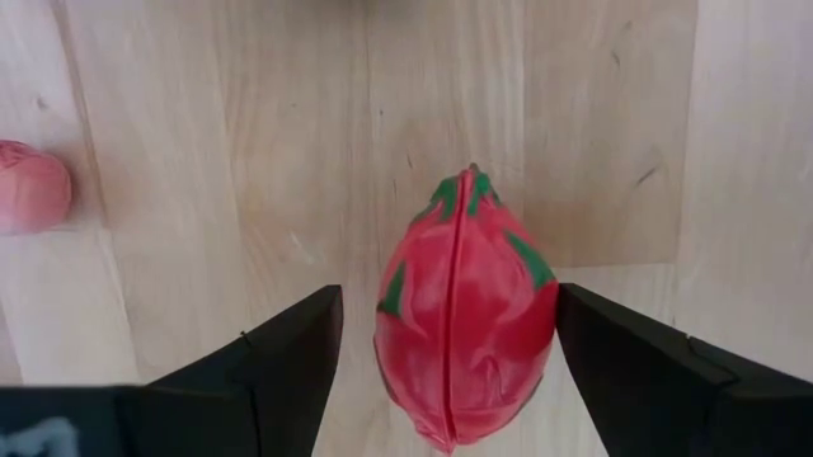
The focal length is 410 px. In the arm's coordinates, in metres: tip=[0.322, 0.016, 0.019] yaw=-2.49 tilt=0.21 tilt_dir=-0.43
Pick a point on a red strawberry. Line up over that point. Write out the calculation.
Red strawberry: pixel (470, 286)
Going straight down, the gripper lands at: (449, 301)
Offset right in the picture ≈ 0.004 m
Offset up in the picture ≈ 0.009 m
Picture right, in the arm's axes = (cos(yaw), sin(yaw)) = (cos(-2.49), sin(-2.49)) = (-0.795, -0.606)
Picture up, in the arm's axes = (-sin(yaw), cos(yaw)) = (0.606, -0.795)
Move = offset right · picture right + offset up · picture up = 0.004 · (-0.795, -0.606) + 0.009 · (0.606, -0.795) = (0.002, -0.010) m
Goal = tip + move = (0.322, 0.016) + (0.002, -0.010) = (0.324, 0.006) m
Length of the move = √(0.002² + (-0.010)²) = 0.010 m
Lined up before moving (within 0.02 m)? 0.010 < 0.02, so yes
